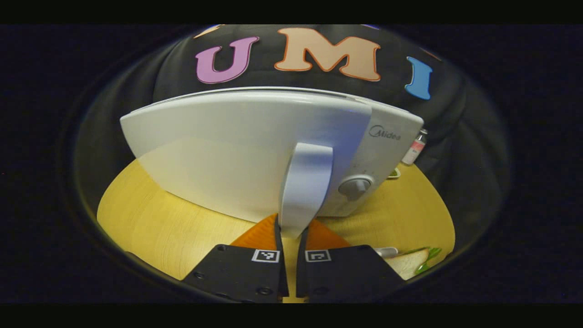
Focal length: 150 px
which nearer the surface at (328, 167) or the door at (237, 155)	the surface at (328, 167)
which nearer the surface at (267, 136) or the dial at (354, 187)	the surface at (267, 136)
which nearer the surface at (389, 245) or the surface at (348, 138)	the surface at (348, 138)
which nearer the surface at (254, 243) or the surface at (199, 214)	the surface at (254, 243)
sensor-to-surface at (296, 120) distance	3.0 inches
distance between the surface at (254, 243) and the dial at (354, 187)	4.5 inches
